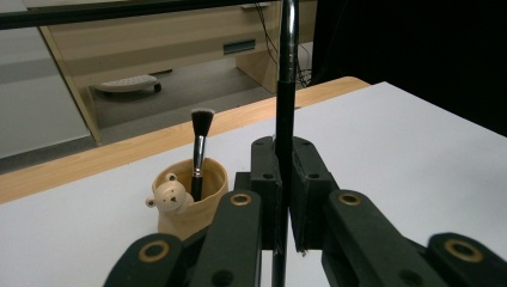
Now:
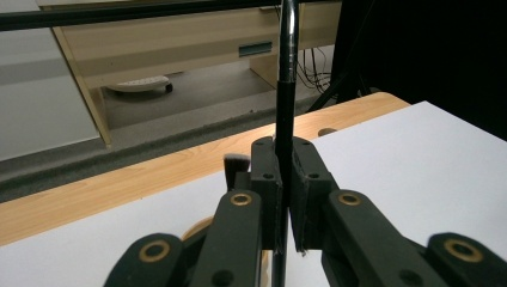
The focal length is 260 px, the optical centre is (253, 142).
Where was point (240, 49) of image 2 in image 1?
[225, 47]
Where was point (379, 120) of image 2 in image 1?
[341, 98]
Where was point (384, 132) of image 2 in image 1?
[344, 107]
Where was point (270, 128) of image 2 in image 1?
[245, 108]
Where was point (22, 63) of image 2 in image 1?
[11, 64]
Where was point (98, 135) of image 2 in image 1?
[89, 133]
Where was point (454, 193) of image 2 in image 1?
[398, 151]
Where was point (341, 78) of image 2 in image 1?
[322, 72]
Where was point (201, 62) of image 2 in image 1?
[187, 60]
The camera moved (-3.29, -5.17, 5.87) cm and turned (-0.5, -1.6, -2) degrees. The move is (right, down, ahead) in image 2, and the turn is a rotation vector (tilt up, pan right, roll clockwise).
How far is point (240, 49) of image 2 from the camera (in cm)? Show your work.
Match in image 1: (225, 47)
Lens distortion: small
Without the rotation = (225, 47) rotated by (0.5, 1.6, 2) degrees = (236, 44)
Disparity in y = 44 - 49 = -5 px, too small to triangulate
Depth ≈ 147.0 cm
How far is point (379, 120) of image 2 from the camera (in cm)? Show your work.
Match in image 1: (341, 98)
Lens distortion: small
Without the rotation = (341, 98) rotated by (0.5, 1.6, 2) degrees = (351, 98)
Disparity in x = 351 - 379 = -28 px
Pixels from centre = 351 - 253 = 98 px
Depth = (focal length × move right - pixels from centre × move ahead) / disparity = (260 × (-3.29) - 98 × 5.87) / (-28) = (-855.4 - 575.26) / (-28) = -1430.66 / (-28) = 51.1 cm
